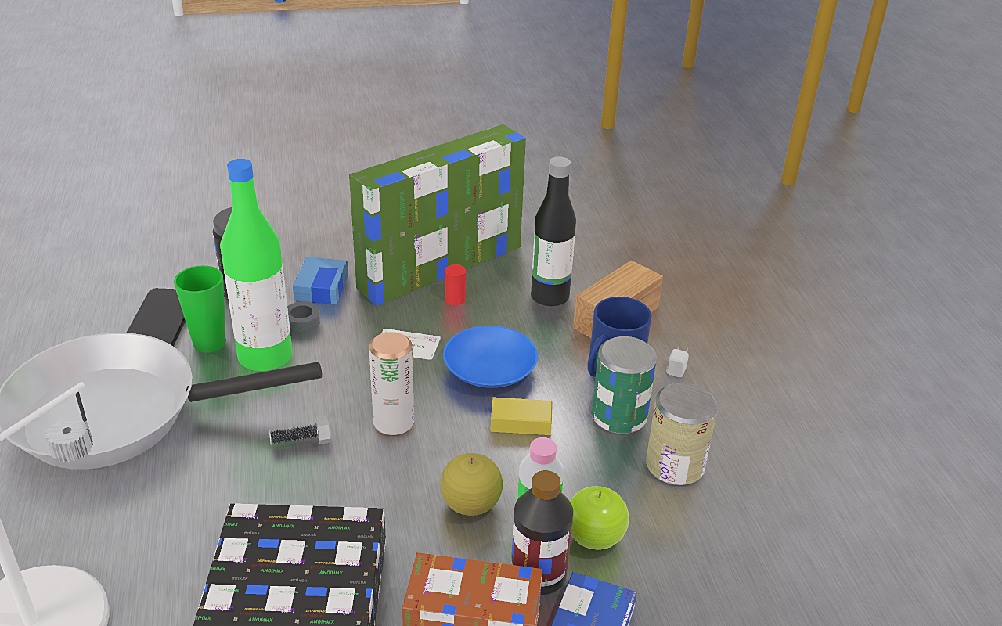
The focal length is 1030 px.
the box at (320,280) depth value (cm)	155
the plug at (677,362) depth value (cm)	142
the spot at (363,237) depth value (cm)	150
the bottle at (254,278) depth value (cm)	133
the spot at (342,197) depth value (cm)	181
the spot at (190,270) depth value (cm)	142
